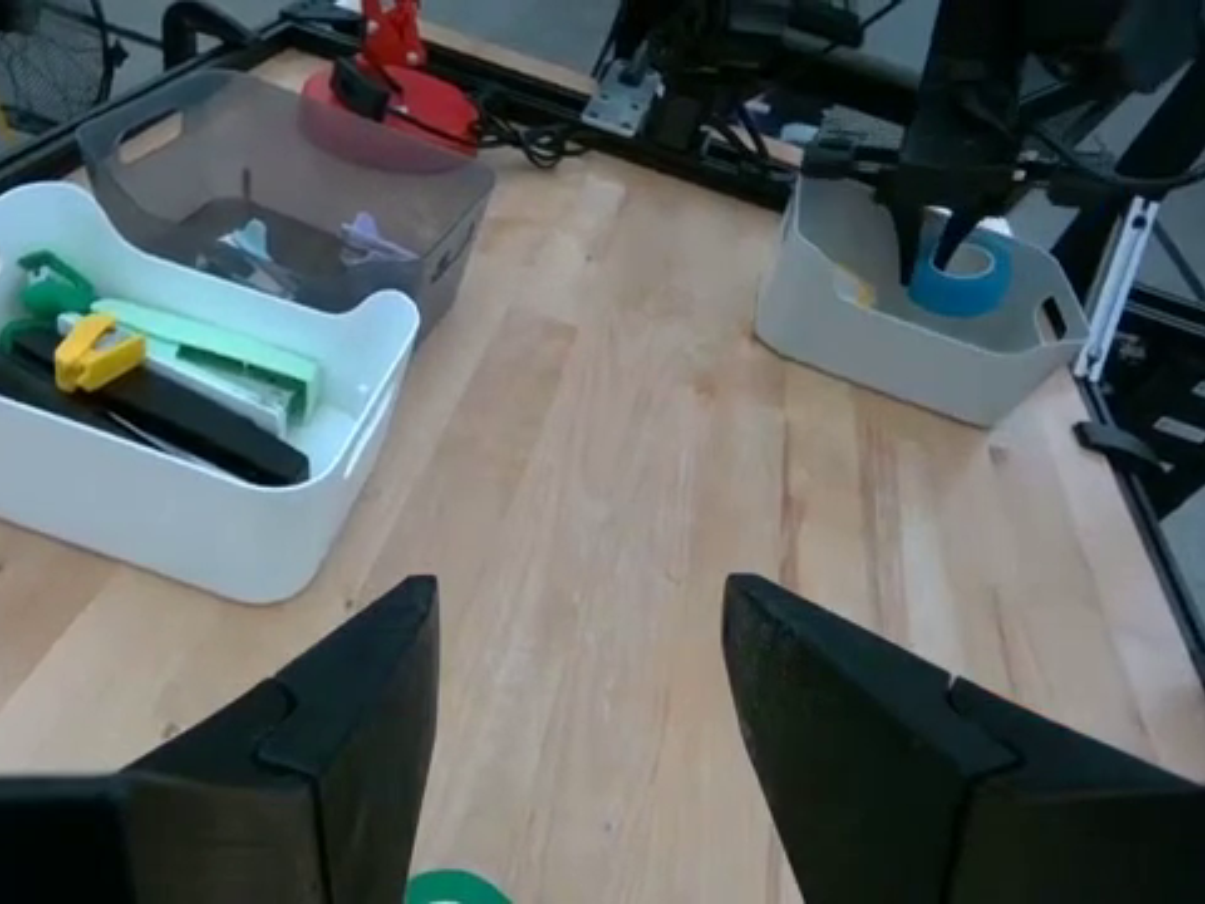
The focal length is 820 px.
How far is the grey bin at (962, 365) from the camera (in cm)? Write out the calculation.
Actual size ≈ 18.8 cm
Edge pixels: (780, 256), (1071, 360)
Apparent size = √((1071 − 780)² + (360 − 256)²) = 309 px
Depth = focal length × actual size ÷ apparent size = 820 × 18.8 ÷ 309 = 49.9 cm
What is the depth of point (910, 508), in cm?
47.4
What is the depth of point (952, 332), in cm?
61.1
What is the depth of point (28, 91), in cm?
197.4
